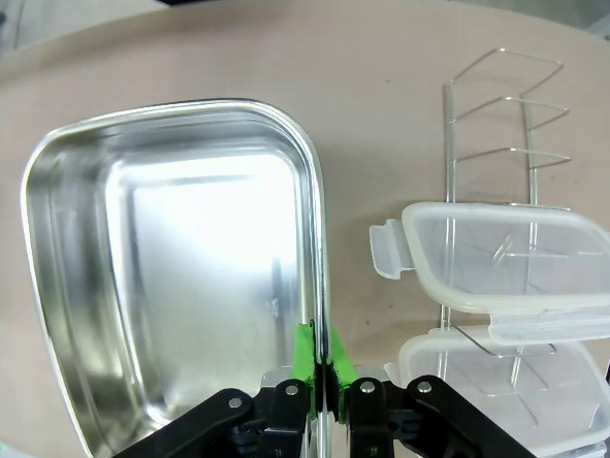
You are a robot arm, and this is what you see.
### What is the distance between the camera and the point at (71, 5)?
1.225 meters

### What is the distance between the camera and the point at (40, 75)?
0.343 meters

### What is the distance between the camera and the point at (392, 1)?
0.317 meters

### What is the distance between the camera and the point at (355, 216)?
0.336 meters

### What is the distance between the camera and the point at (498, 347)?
0.336 meters

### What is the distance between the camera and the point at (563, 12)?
1.130 meters

